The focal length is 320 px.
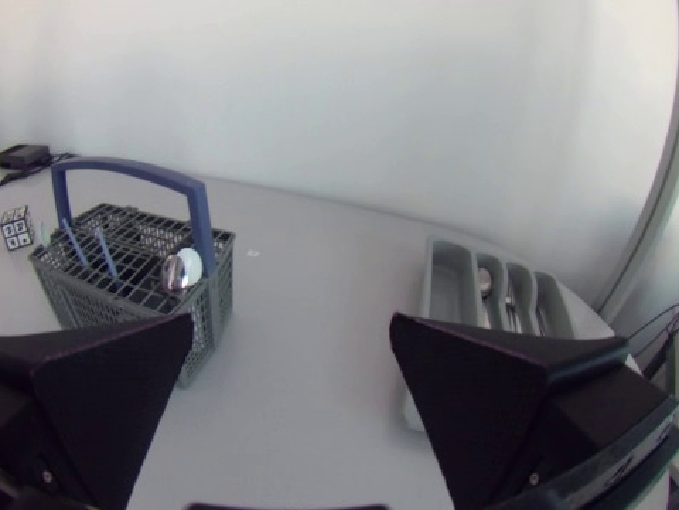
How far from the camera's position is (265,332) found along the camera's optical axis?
395 mm

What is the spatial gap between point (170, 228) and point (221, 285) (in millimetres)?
93

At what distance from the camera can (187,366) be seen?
29.0 centimetres

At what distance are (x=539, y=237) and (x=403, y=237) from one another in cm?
41.0

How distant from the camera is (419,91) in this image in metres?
0.606

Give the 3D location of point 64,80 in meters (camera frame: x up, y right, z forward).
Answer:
(0.562, -0.862, 0.628)

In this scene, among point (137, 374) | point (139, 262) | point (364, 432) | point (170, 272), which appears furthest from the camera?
point (364, 432)

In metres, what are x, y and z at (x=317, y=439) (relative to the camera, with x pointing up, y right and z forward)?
(-0.187, -0.016, 0.288)

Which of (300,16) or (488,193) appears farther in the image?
(488,193)

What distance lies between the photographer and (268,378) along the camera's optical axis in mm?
339

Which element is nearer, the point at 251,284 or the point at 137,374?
the point at 137,374

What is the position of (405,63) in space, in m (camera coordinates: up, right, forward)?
(0.394, 0.150, 0.577)

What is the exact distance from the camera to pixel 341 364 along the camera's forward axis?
0.376 m

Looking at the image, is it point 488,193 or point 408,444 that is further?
point 488,193

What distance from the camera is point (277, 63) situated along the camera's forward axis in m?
0.604

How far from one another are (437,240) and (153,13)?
0.850m

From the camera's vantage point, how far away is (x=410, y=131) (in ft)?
2.154

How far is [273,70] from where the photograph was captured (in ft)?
2.011

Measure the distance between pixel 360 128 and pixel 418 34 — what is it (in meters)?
0.249

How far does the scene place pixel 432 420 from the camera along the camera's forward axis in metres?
0.076

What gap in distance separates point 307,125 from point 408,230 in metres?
0.321

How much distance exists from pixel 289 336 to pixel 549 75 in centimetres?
75.0

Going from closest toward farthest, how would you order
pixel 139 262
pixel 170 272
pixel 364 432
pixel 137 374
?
pixel 137 374 → pixel 170 272 → pixel 139 262 → pixel 364 432
